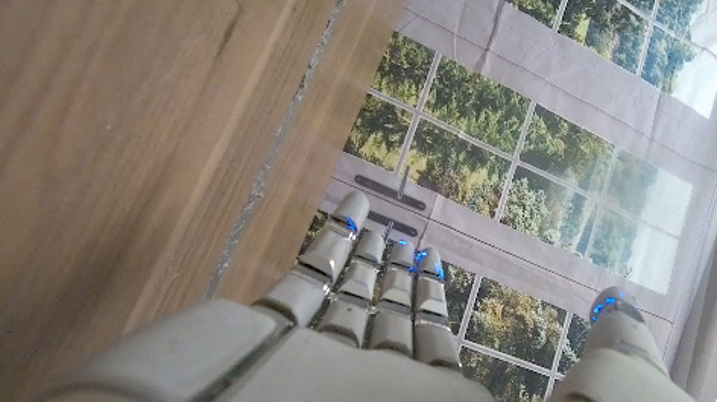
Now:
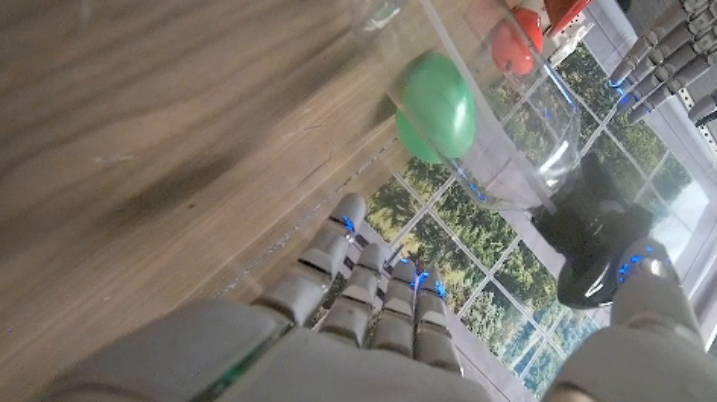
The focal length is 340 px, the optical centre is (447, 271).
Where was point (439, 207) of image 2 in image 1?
[432, 106]
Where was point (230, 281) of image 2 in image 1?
[219, 257]
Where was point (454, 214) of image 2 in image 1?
[452, 107]
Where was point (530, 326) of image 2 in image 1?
[580, 197]
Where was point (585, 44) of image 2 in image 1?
out of view
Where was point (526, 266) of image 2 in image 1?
[552, 132]
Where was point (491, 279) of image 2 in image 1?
[518, 164]
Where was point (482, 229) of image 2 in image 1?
[489, 111]
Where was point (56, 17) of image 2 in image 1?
out of view
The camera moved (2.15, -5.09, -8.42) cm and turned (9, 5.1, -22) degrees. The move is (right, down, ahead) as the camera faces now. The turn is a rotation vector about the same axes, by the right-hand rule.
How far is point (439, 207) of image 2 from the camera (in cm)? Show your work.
Same point in image 1: (432, 106)
Lens distortion: small, but non-square pixels can throw off triangulation
Estimated depth ≈ 73.0 cm
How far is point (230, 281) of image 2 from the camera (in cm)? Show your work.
Same point in image 1: (219, 257)
Lens distortion: small
Corrected for the turn = (219, 257) rotated by (-9, -5.1, 22) degrees = (190, 215)
Shift in y = 215 − 281 = -66 px
Pixels from centre = 215 − 271 = -56 px
Depth = (focal length × move down − pixels from centre × move ahead) / shift = (340 × (-5.09) − (-56) × (-8.42)) / (-66) = (-1730.6 − 471.52) / (-66) = -2202.12 / (-66) = 33.4 cm
